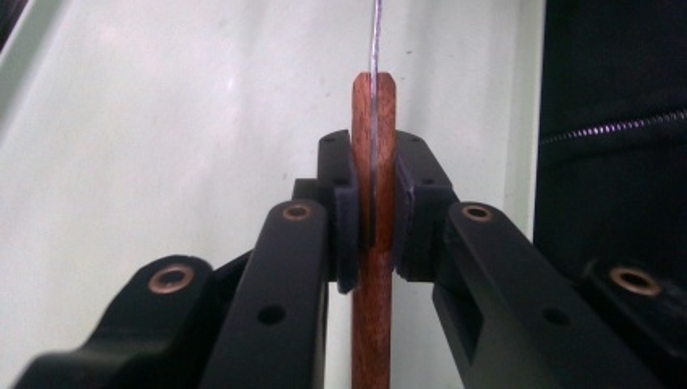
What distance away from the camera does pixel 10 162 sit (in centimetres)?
16.7

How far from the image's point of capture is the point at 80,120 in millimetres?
174

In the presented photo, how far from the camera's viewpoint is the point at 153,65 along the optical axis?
185mm

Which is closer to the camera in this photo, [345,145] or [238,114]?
[345,145]

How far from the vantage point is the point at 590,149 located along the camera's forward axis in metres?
0.184

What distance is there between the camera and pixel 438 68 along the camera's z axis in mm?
197

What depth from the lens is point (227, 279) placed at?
6.9 centimetres

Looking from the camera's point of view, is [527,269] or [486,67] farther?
[486,67]

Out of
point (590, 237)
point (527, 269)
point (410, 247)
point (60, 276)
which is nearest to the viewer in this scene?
point (527, 269)

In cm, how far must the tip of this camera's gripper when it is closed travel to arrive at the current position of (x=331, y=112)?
8.8

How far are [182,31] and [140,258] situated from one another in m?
0.123

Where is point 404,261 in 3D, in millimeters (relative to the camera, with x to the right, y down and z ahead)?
(15, 17, 87)

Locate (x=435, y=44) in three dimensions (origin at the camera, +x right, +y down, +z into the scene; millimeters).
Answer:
(52, -86, 201)

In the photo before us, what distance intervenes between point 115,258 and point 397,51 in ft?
0.586

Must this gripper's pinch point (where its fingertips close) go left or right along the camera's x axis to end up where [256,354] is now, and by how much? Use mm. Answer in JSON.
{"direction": "left", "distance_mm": 16}

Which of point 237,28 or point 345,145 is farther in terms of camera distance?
point 237,28

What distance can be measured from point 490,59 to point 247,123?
142mm

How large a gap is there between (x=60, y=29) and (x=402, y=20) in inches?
7.30

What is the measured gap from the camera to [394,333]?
0.160m

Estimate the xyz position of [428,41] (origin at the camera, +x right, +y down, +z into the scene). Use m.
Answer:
(0.049, -0.088, 0.201)

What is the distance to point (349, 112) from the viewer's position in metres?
0.187

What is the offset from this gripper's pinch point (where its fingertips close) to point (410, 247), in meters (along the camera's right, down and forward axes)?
(0.012, 0.017, -0.022)

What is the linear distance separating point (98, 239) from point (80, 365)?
145 millimetres

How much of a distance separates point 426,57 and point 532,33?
63 mm

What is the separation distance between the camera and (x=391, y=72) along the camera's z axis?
0.195m

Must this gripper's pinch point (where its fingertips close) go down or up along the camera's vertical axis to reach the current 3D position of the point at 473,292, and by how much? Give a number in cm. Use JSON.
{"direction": "down", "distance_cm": 2.3}

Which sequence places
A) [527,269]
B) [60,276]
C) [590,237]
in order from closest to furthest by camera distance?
[527,269] < [60,276] < [590,237]
